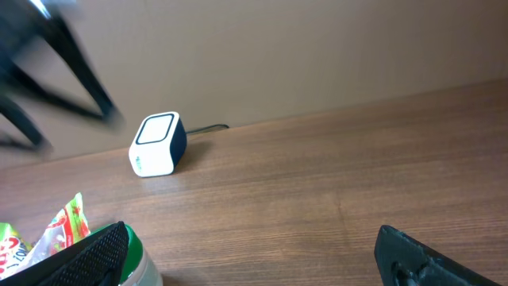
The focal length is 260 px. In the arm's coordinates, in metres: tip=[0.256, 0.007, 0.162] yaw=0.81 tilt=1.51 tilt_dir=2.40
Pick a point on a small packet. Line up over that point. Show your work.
Small packet: at (14, 249)
Where the gripper would land: below the picture
Gap right in the picture ≈ -0.338 m
Gap up in the picture ≈ 0.153 m
Picture right, in the arm's axes = (cos(yaw), sin(yaw)) = (cos(0.81), sin(0.81)) = (0.689, 0.724)
Picture up, in the arm's axes = (-sin(yaw), cos(yaw)) = (-0.724, 0.689)
Move = gap right × picture right + gap up × picture up = -0.338 × (0.689, 0.724) + 0.153 × (-0.724, 0.689) = (-0.344, -0.139) m
New position = tip + move = (0.256, 0.007) + (-0.344, -0.139) = (-0.088, -0.132) m
Length of the move = √((-0.344)² + (-0.139)²) = 0.371 m
Already lined up (within 0.02 m)? 0.371 ≥ 0.02, so no
